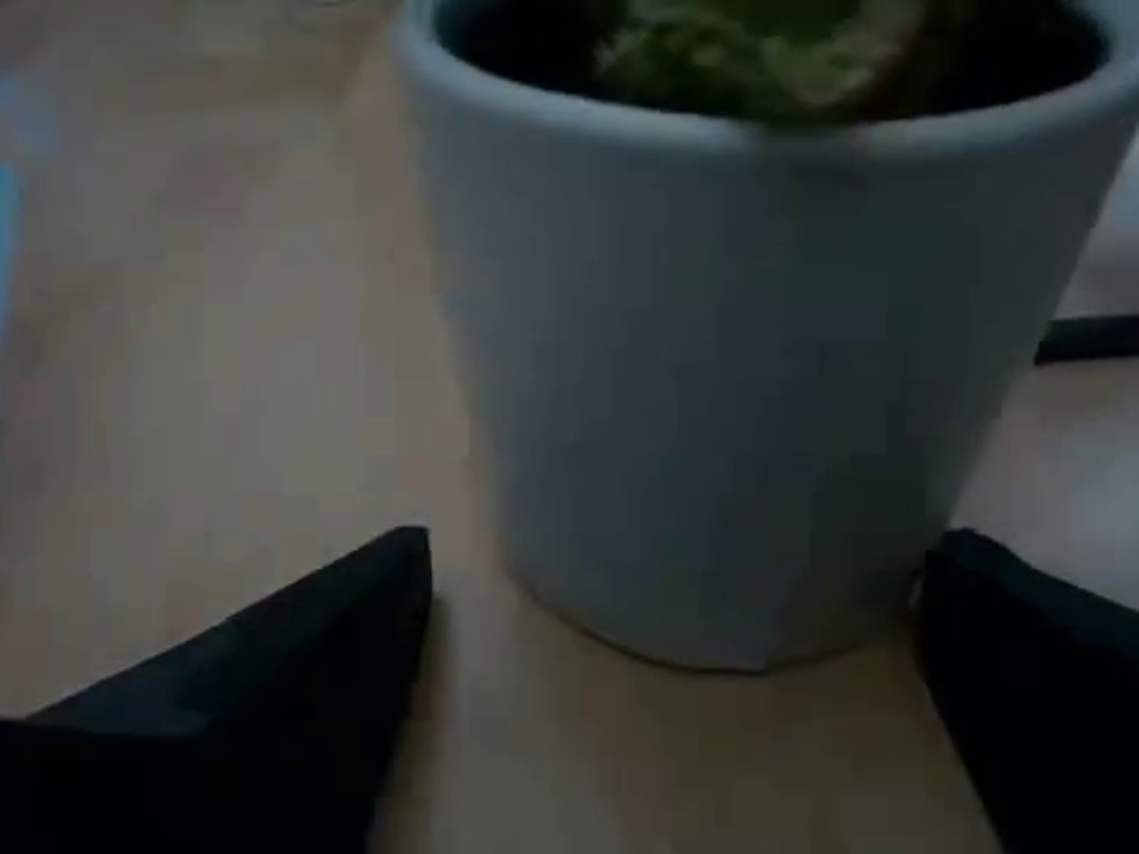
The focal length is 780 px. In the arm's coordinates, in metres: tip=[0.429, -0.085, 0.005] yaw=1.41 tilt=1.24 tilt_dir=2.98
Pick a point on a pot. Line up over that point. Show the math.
Pot: at (777, 357)
Where the gripper would land: (663, 586)
Error right in the image ≈ 0.005 m
Error up in the image ≈ -0.019 m, after correcting for the viewing angle (in raw pixels, the point is above the landing spot)
Image right, in the arm's axes = (cos(yaw), sin(yaw)) = (cos(1.41), sin(1.41)) = (0.160, 0.987)
Image up, in the arm's axes = (-sin(yaw), cos(yaw)) = (-0.987, 0.160)
Move = error right * image right + error up * image up = 0.005 * (0.160, 0.987) + (-0.019) * (-0.987, 0.160) = (0.020, 0.002) m
New position = tip + move = (0.429, -0.085) + (0.020, 0.002) = (0.449, -0.083) m
Distance to move = sqrt(0.020^2 + 0.002^2) = 0.02010 m
Already lined up (within 0.02 m)? 0.02010 >= 0.02, so no
